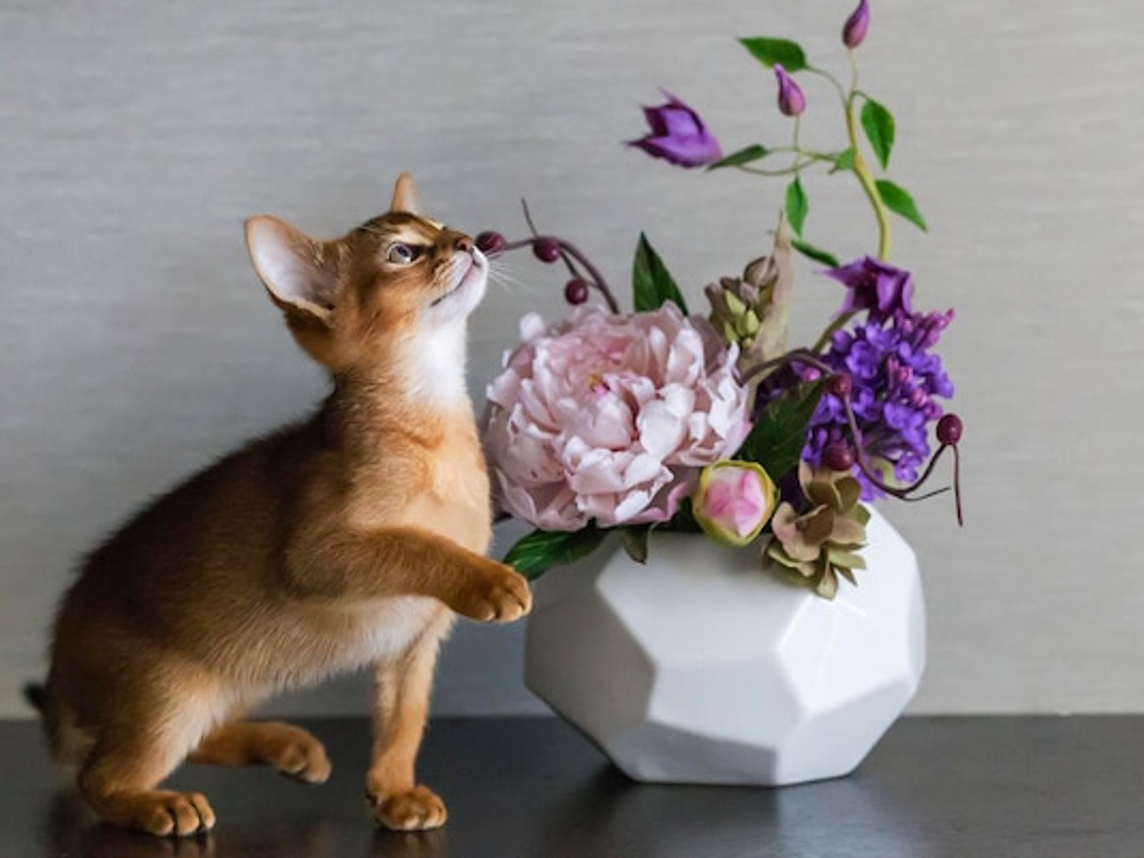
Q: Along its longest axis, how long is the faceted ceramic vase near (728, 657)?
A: 0.175 m
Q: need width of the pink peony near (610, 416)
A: 0.116 m
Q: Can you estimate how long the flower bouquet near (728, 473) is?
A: 0.328 m
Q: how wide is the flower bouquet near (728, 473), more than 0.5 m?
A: nope
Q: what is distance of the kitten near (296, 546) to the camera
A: 1.049 m
